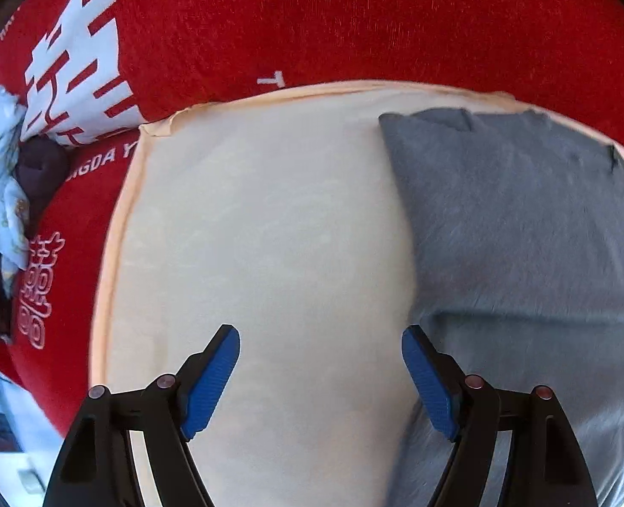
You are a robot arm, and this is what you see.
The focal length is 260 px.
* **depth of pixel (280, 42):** 0.190 metres
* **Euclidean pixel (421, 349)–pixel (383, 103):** 0.241 metres
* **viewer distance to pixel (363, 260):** 0.166 metres
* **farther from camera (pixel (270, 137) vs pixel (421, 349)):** pixel (270, 137)
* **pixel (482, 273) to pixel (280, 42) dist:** 0.261 metres
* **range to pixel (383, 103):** 0.230 metres
